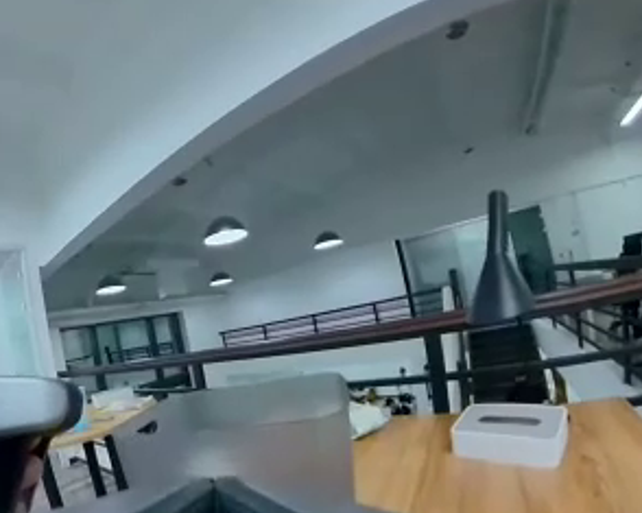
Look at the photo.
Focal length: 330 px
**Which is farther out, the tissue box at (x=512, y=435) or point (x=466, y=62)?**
In terms of distance to the camera, between the tissue box at (x=512, y=435) and point (x=466, y=62) the larger belongs to point (x=466, y=62).

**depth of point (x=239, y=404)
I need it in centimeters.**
The depth of point (x=239, y=404) is 59 centimeters.

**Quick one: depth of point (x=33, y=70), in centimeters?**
Point (x=33, y=70) appears at a camera distance of 199 centimeters.

